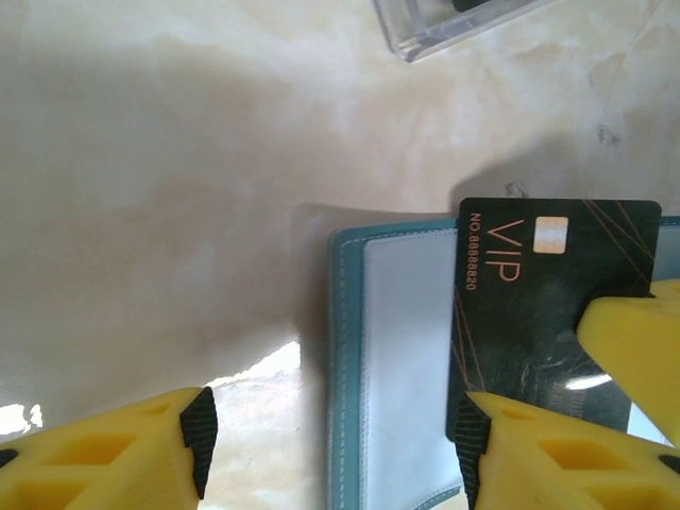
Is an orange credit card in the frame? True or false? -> False
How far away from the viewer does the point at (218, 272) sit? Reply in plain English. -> Looks like 10.7 cm.
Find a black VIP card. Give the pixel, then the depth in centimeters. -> (553, 287), 12.8 cm
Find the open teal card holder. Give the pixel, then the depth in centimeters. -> (397, 351), 13.0 cm
